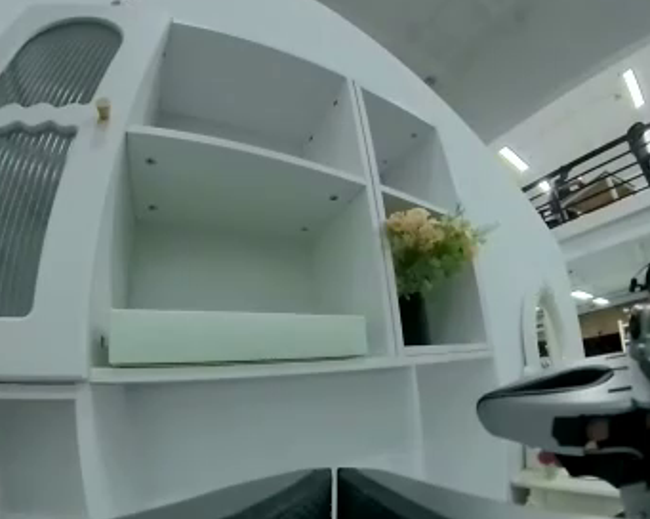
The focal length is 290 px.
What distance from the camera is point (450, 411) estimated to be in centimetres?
60.1

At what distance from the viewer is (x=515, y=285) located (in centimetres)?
123.0

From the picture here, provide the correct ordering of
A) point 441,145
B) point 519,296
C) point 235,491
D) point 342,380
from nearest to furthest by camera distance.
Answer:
point 235,491 → point 342,380 → point 441,145 → point 519,296

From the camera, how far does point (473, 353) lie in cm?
51.5

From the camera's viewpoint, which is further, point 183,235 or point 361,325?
point 183,235

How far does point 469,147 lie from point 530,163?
459.3 cm

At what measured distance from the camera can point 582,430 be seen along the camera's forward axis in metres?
0.091

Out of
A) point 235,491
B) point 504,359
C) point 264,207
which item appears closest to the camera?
point 235,491

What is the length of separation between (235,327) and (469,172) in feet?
4.777

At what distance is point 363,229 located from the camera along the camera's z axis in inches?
20.23

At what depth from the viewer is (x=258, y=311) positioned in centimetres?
57.2

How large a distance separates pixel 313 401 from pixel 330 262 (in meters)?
0.301

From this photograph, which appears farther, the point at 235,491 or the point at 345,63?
the point at 345,63

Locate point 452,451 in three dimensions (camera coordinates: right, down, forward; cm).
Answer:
(31.9, 45.9, 56.5)

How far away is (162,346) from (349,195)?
0.410 meters

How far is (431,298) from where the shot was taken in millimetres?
645

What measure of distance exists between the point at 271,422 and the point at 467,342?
0.454 meters

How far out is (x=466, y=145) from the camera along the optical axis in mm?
1507

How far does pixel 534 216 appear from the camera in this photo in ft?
5.849

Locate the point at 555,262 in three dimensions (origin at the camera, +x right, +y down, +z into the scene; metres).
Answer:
(1.642, -0.050, 1.749)

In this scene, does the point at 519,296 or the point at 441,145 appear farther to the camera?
the point at 519,296

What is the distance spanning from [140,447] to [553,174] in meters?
5.605

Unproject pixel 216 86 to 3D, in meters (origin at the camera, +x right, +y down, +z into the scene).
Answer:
(-0.243, -0.402, 0.616)
